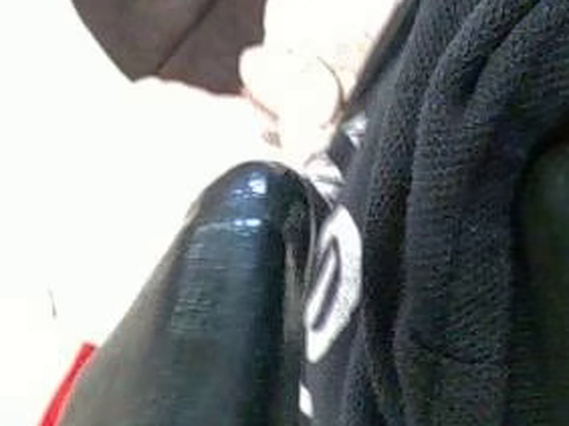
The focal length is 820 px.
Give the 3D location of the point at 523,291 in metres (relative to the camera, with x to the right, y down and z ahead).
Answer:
(0.027, 0.009, 0.091)

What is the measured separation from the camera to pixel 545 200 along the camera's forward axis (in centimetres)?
8.5

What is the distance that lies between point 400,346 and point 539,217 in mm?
24

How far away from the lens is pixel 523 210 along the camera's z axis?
9.0 cm

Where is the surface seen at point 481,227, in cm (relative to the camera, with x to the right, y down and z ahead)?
(2.2, 0.2, 9.1)

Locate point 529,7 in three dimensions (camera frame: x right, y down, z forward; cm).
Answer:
(2.7, -2.2, 8.7)

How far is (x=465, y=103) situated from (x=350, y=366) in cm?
4.1

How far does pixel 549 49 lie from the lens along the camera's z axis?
0.281 ft

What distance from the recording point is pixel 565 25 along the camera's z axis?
0.085 metres

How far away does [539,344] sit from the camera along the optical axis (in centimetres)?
9.0

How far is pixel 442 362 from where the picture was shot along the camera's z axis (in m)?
0.095

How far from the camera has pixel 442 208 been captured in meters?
0.091

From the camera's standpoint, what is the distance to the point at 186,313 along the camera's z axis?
0.213ft

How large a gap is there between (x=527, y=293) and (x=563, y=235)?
12 millimetres

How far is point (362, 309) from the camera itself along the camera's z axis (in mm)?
107
